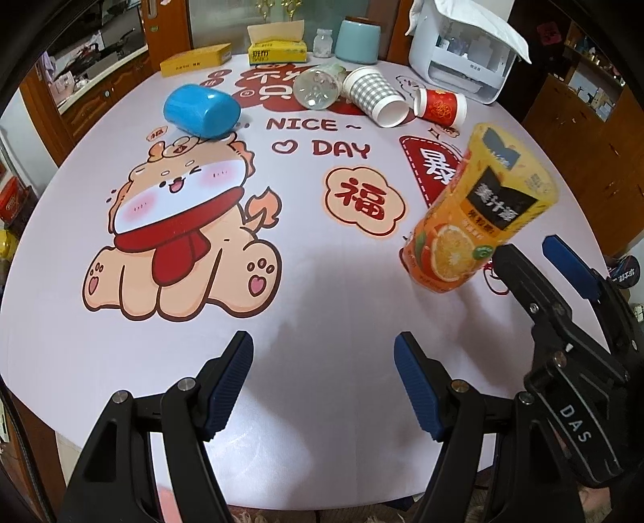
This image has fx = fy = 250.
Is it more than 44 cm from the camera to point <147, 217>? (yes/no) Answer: No
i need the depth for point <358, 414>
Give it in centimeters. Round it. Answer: About 15 cm from the camera.
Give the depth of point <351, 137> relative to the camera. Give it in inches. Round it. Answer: The depth is 11 in.
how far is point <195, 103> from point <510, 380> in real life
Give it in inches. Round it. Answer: Just about 17 in.
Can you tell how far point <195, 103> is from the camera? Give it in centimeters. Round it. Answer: 21 cm, roughly.
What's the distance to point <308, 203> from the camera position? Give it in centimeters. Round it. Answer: Somewhere near 22 cm.
